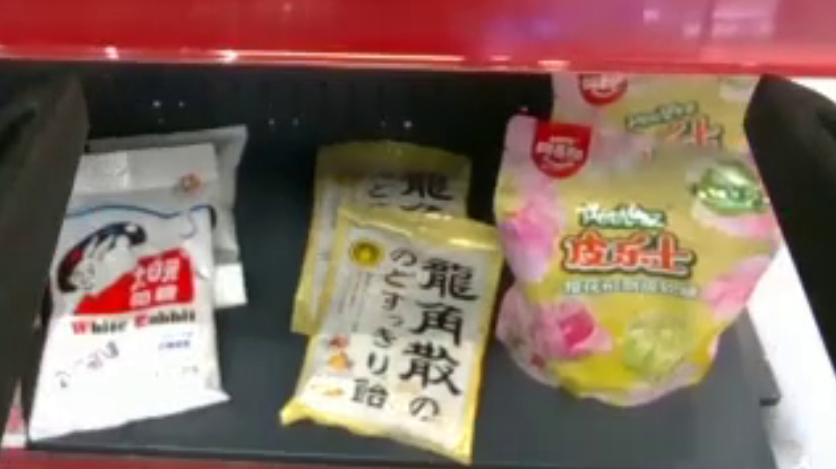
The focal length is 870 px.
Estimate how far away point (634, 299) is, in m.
0.56
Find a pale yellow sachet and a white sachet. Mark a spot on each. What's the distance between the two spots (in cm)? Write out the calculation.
Pale yellow sachet: at (402, 320), depth ≈ 63.8 cm
White sachet: at (133, 320), depth ≈ 63.3 cm
Gap across the image ≈ 19.7 cm
Depth gap = 63.8 − 63.3 = 0.5 cm
Distance = √(gap across the image² + depth gap²) = √(19.7² + 0.5²) = 19.7 cm
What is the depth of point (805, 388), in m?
1.25
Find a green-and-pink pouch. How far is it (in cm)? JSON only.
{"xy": [639, 254], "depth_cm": 54.5}
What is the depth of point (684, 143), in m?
0.53
